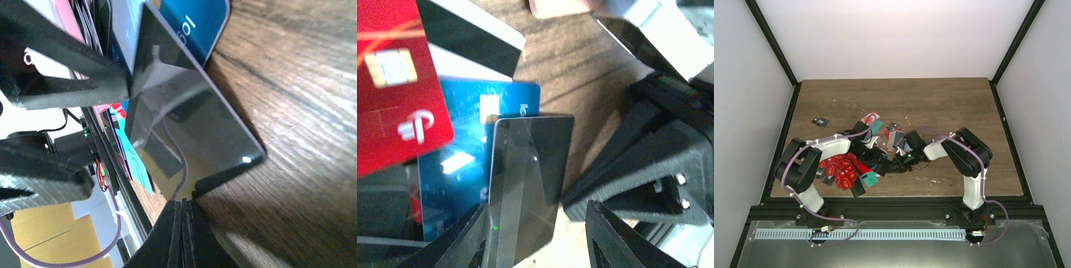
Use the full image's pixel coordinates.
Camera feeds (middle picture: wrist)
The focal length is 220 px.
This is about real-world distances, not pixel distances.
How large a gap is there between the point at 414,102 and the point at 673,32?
0.088 m

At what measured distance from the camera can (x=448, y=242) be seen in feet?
0.200

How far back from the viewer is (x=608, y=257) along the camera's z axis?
0.072 meters

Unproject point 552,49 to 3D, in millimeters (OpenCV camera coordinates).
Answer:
(7, -40, 101)

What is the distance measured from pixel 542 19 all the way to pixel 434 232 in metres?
0.098

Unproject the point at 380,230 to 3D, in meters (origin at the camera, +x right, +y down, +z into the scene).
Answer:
(-0.053, 0.032, 0.072)

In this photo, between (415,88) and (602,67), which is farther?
(602,67)

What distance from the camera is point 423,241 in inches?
3.28

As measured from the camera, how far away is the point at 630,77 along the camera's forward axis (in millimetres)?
145

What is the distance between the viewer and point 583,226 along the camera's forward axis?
0.166m

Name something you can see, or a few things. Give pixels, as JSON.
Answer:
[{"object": "card holder", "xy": [555, 7]}]

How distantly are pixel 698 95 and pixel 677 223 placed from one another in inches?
2.81

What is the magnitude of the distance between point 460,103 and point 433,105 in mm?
12

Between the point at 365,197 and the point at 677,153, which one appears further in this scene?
the point at 677,153

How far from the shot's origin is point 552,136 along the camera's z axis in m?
0.114

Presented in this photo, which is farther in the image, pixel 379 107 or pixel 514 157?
pixel 514 157

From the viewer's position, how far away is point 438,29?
0.071 metres

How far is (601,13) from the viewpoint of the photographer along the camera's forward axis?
0.306 feet
